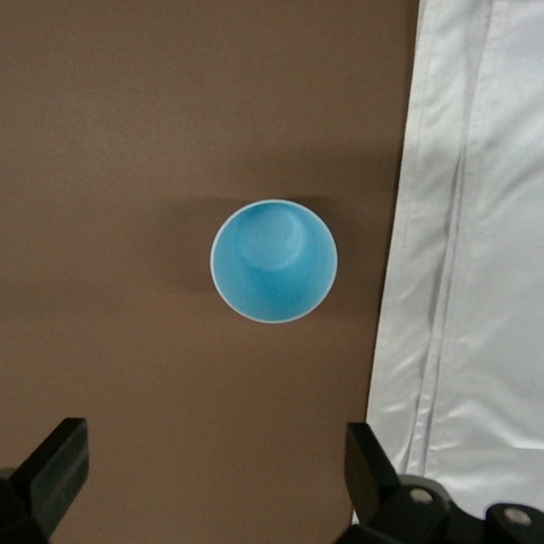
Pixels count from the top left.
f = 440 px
<question>Operator check: the blue cup left or right of TCP?</question>
<answer>right</answer>
<question>how about the blue cup, up or down from the tool axis in the gripper cam?</question>
<answer>up</answer>
<question>how far is the blue cup in front of gripper along the direction its pointing</question>
<answer>19.0cm</answer>
